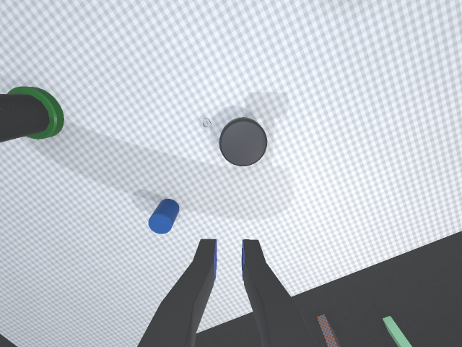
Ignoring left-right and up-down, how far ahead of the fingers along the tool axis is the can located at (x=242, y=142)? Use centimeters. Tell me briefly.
26.0 centimeters forward.
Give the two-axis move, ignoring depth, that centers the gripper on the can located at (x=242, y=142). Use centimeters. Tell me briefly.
Jog 2.1 centimeters to the right and 0.7 centimeters up.
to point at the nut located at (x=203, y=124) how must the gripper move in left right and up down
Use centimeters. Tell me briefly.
5.0 centimeters to the left and 3.2 centimeters up.
